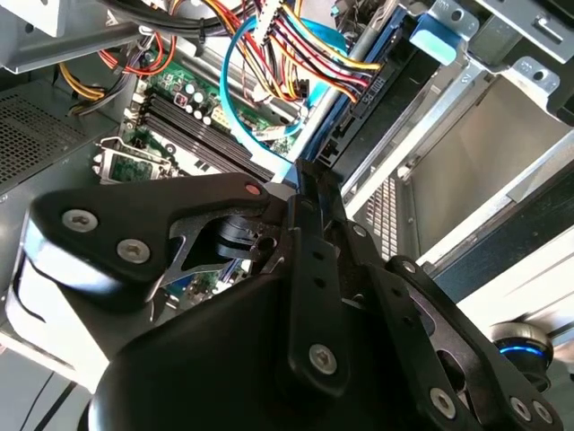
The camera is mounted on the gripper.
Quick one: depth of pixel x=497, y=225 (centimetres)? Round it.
14 centimetres
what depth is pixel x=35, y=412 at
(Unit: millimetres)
1131 millimetres
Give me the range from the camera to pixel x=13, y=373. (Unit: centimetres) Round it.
120 centimetres
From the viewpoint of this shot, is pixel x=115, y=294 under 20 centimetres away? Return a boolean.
True
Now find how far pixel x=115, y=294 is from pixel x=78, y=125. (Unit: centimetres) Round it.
32 centimetres
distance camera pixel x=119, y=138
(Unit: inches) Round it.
13 inches
